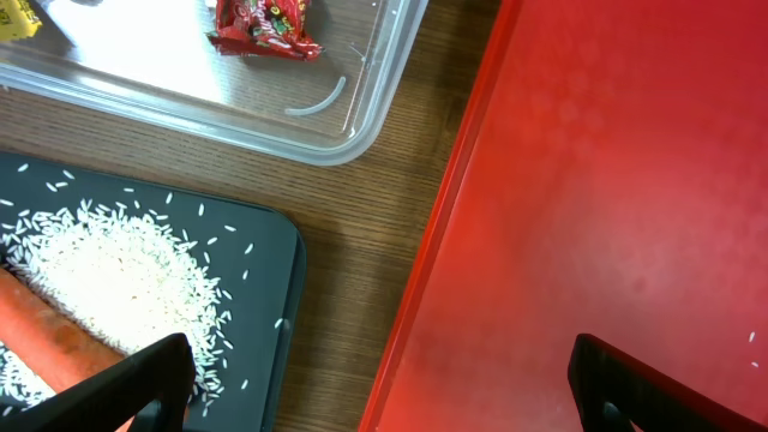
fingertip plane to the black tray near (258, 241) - 13 cm
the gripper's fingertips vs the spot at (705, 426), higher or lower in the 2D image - Higher
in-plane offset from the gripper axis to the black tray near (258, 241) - Left 7 cm and down 4 cm
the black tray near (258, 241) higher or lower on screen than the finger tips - Higher
